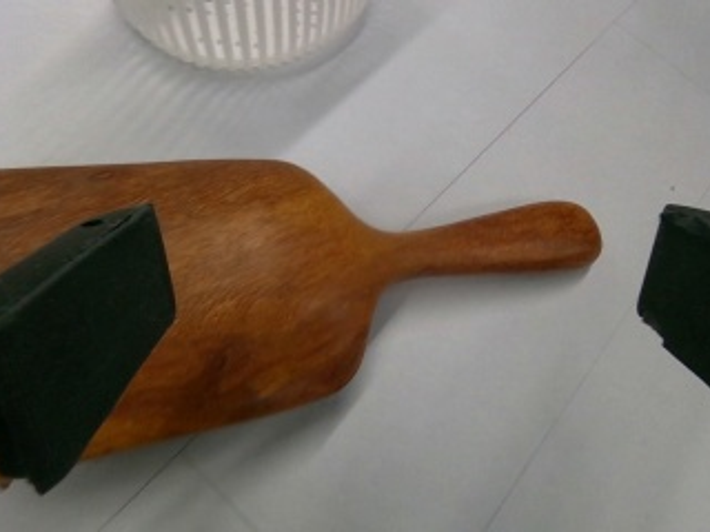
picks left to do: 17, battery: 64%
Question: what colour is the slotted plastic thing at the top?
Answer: it's white.

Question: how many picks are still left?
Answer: there are 17 picks left to do.

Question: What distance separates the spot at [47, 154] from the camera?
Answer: 7.5 inches.

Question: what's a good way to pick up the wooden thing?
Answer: grip it firmly around the narrow handle and lift slowly, since the wide end may make it tip.

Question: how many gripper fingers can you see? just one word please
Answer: two

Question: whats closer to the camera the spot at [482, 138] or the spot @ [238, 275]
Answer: The spot @ [238, 275].

